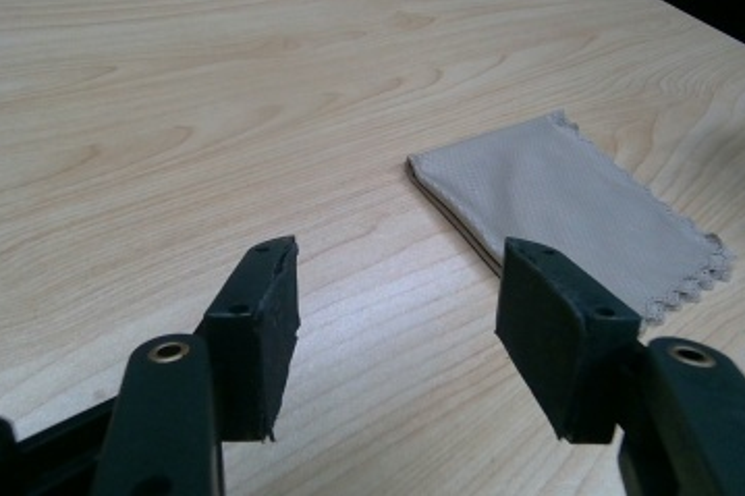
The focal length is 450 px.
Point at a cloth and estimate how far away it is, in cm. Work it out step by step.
Location: (577, 210)
Opposite edges: (463, 141), (675, 308)
Span in the image = √((675 − 463)² + (308 − 141)²) = 270 px
Real span ≈ 12.7 cm
Depth = focal length × real span / span in the image = 450 × 12.7 / 270 = 21.2 cm
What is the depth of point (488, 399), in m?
0.16
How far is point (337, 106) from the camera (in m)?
0.26
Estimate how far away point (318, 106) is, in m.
0.25
